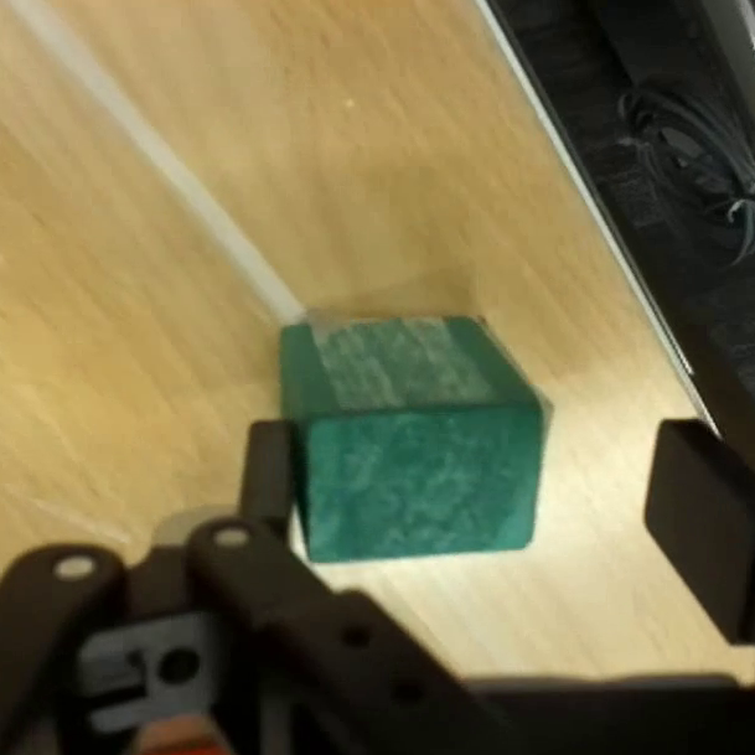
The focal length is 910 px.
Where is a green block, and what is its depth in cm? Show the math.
Location: (417, 485)
Edge pixels: (297, 444), (546, 429)
Size in pixels = sqrt((546 - 297)^2 + (444 - 429)^2) = 249 px
Physical size: about 4.0 cm
Depth = focal length * physical size / size in pixels = 910 * 4.0 / 249 = 14.6 cm
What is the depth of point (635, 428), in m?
0.19
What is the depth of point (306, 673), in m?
0.09
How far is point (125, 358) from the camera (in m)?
0.17
